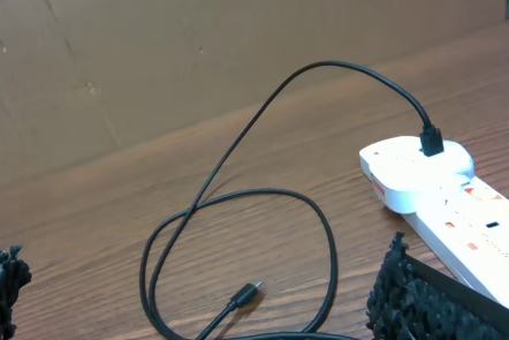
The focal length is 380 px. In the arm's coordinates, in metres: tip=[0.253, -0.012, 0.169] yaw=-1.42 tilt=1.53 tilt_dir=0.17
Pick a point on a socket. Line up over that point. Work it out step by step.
Socket: pixel (485, 212)
Where the gripper would land: below the picture
Offset right in the picture: about 0.160 m
Offset up in the picture: about 0.143 m
Picture right, in the arm's axes = (cos(yaw), sin(yaw)) = (cos(-1.42), sin(-1.42)) = (0.150, -0.989)
Picture up, in the arm's axes = (-sin(yaw), cos(yaw)) = (0.989, 0.150)
Move = offset right * picture right + offset up * picture up = 0.160 * (0.150, -0.989) + 0.143 * (0.989, 0.150) = (0.165, -0.137) m
New position = tip + move = (0.253, -0.012) + (0.165, -0.137) = (0.418, -0.149) m
Distance to move = sqrt(0.165^2 + (-0.137)^2) = 0.214 m
Lined up already (within 0.02 m)? 0.214 >= 0.02, so no
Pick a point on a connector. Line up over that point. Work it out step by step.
Connector: pixel (247, 294)
Where the gripper would land: below the picture
Offset right in the picture: about -0.022 m
Offset up in the picture: about 0.133 m
Picture right, in the arm's axes = (cos(yaw), sin(yaw)) = (cos(-1.42), sin(-1.42)) = (0.150, -0.989)
Picture up, in the arm's axes = (-sin(yaw), cos(yaw)) = (0.989, 0.150)
Move = offset right * picture right + offset up * picture up = -0.022 * (0.150, -0.989) + 0.133 * (0.989, 0.150) = (0.128, 0.042) m
New position = tip + move = (0.253, -0.012) + (0.128, 0.042) = (0.381, 0.030) m
Distance to move = sqrt(0.128^2 + 0.042^2) = 0.135 m
Lined up already (within 0.02 m)? 0.135 >= 0.02, so no
